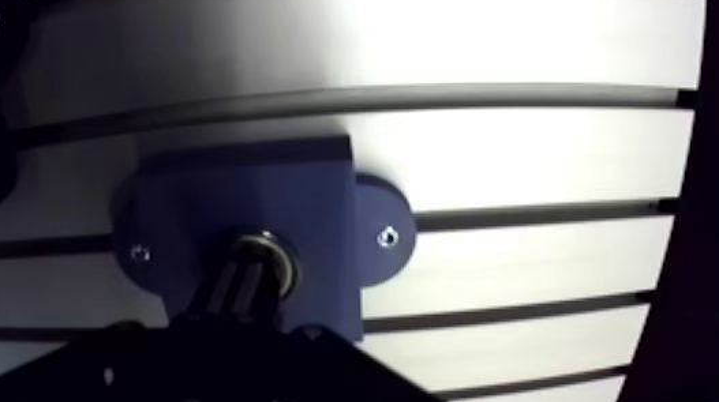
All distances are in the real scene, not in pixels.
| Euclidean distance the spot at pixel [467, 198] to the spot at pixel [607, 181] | 62 millimeters |
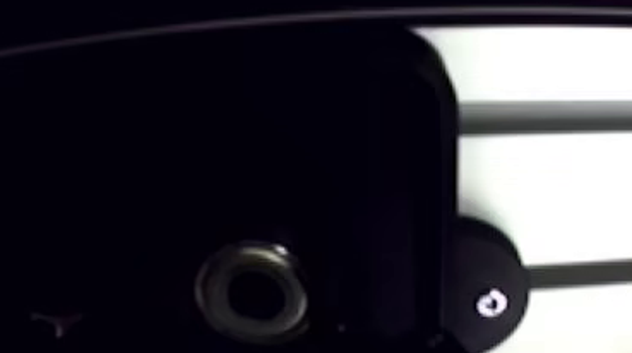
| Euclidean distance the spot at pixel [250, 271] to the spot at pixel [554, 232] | 84 millimeters |
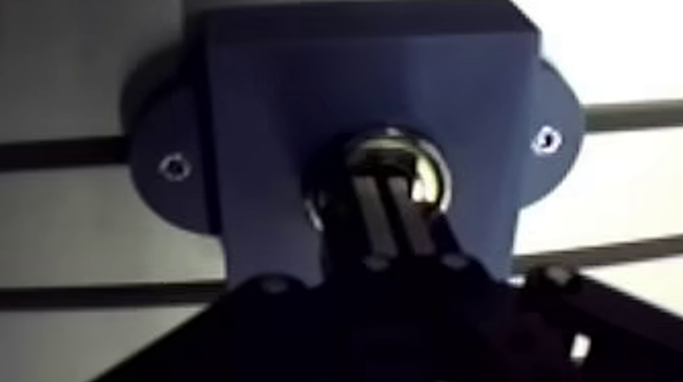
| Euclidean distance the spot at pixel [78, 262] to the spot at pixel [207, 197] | 52 millimeters |
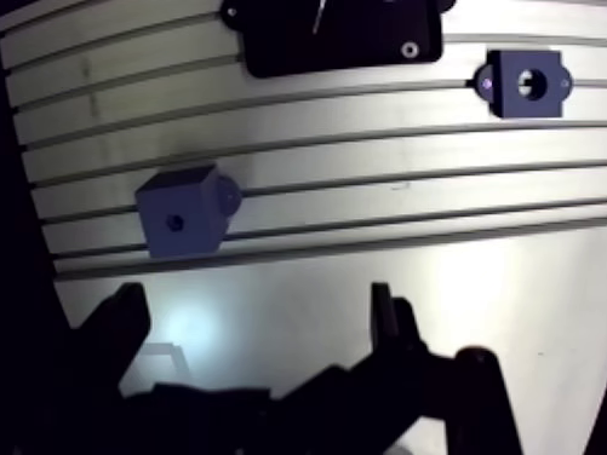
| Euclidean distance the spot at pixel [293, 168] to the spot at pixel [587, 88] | 357 millimeters |
